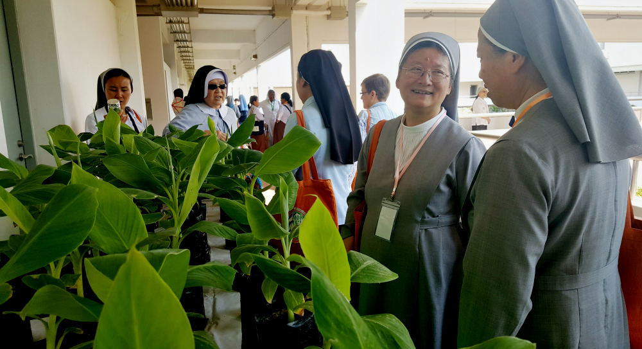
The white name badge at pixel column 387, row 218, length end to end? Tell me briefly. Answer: Around 0.4 feet long.
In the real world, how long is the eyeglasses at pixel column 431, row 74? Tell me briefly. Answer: That's around 0.5 feet.
